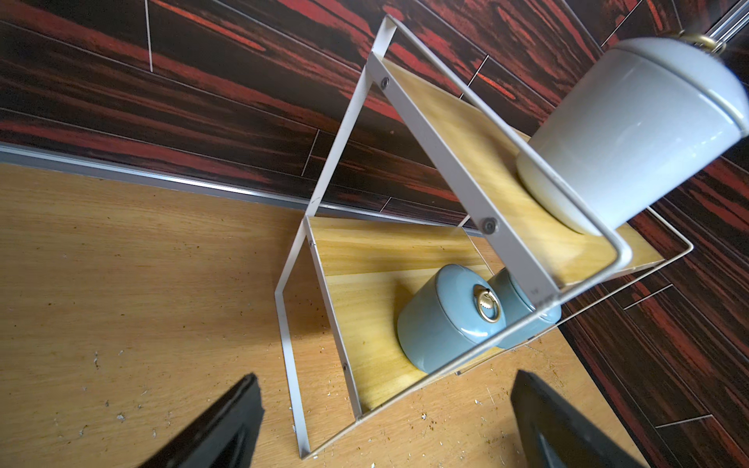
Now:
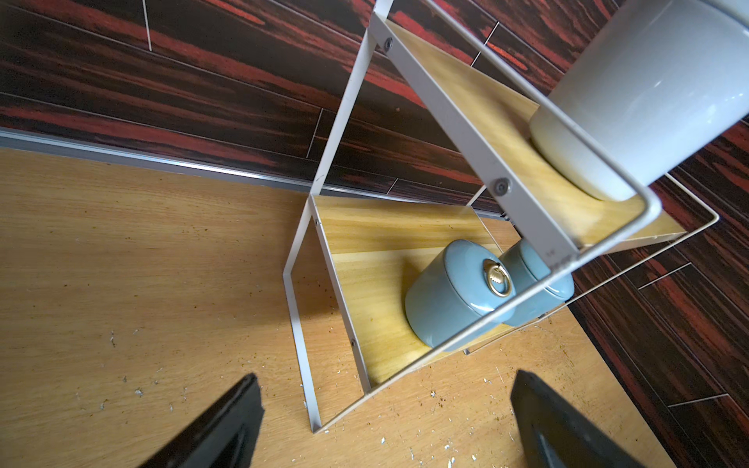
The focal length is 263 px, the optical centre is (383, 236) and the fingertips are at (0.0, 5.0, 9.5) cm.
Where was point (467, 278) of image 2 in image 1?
[458, 303]
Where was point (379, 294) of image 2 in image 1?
[372, 317]
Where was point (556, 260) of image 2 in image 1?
[540, 298]
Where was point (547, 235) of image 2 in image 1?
[531, 274]
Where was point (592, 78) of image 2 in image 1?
[573, 124]
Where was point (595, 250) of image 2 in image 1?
[574, 291]
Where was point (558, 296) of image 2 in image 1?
[547, 320]
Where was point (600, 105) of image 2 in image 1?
[582, 147]
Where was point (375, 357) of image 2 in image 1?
[367, 381]
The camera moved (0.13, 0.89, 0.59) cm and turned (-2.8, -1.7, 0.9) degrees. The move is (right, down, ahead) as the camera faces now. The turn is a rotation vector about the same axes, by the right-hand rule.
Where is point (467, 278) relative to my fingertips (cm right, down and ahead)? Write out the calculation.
Match in image 1: (458, 303)
Lens distortion: small, but non-square pixels can throw off triangulation
Depth ≈ 20.7 cm
Right of the camera ≈ 6.6 cm
Down from the camera ≈ 3.0 cm
Offset = (right, down, depth) - fingertips = (6.6, 3.0, 20.7) - (0.0, 5.0, 9.5) = (6.6, -2.0, 11.2) cm
Between the fingers? no
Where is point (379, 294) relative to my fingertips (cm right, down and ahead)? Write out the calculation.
Match in image 1: (372, 317)
Lens distortion: small
With the camera's turn undone = (372, 317) rotated by (2.8, 1.7, -0.9) degrees = (381, 303)
Disparity in y = 303 - 294 = 9 px, too small to triangulate
Depth ≈ 26.0 cm
Right of the camera ≈ -0.4 cm
Down from the camera ≈ 5.3 cm
Offset = (right, down, depth) - fingertips = (-0.4, 5.3, 26.0) - (0.0, 5.0, 9.5) = (-0.4, 0.3, 16.5) cm
Between the fingers? no
